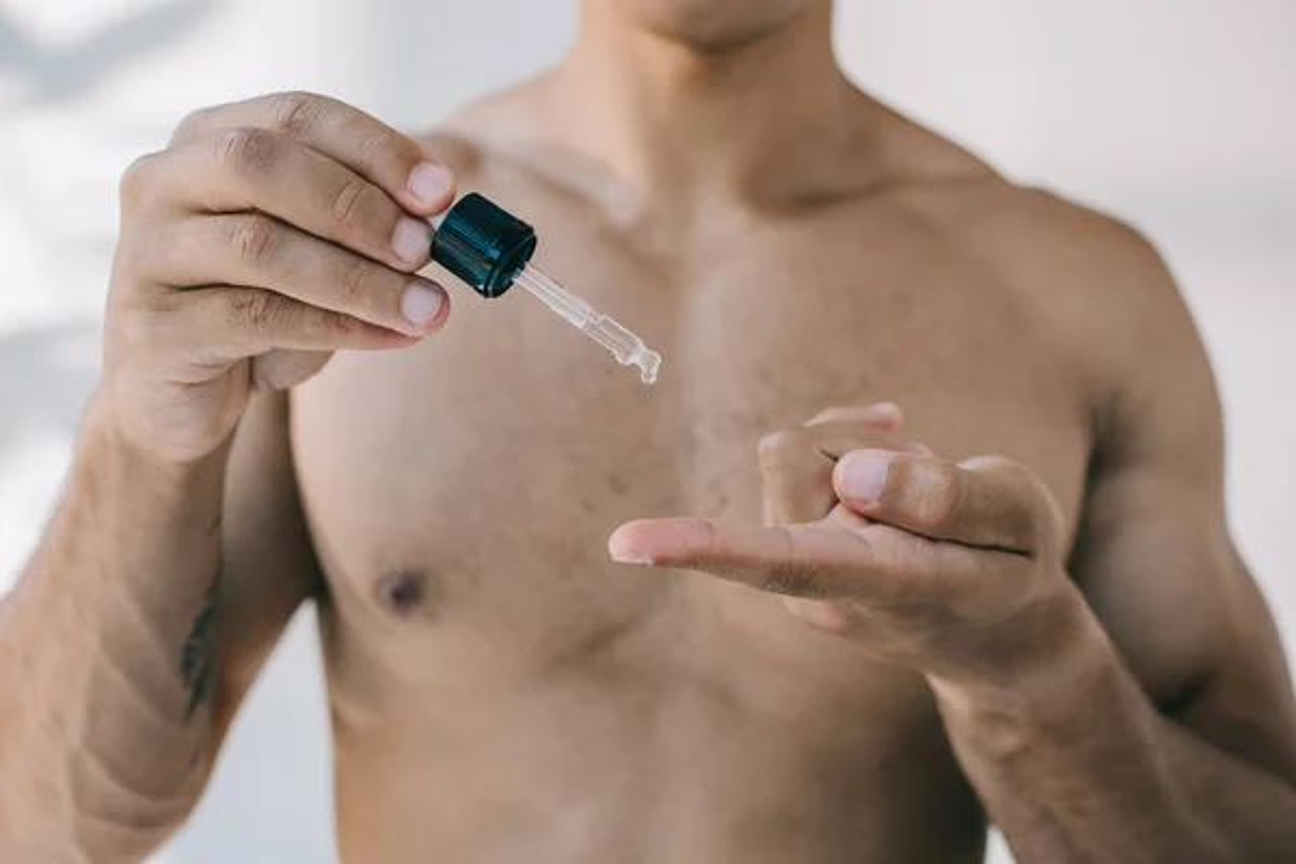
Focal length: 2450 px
the black dropper cap seen at (482, 245) width, estimated - 2.0 cm
depth at the glass pipette seen at (508, 264) - 54.2 cm
